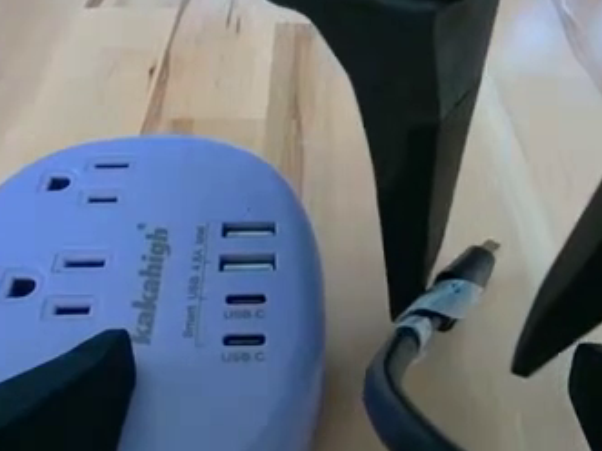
Q: Suppose the robot wants the plug at x=464, y=271 to leave its view as fast as possible. Should it rotate the camera right or left?
A: left
Q: When the USB port at x=246, y=259 and the plug at x=464, y=271 are slid together sideways, which edge of the USB port at x=246, y=259 makes contact, left or right?
A: right
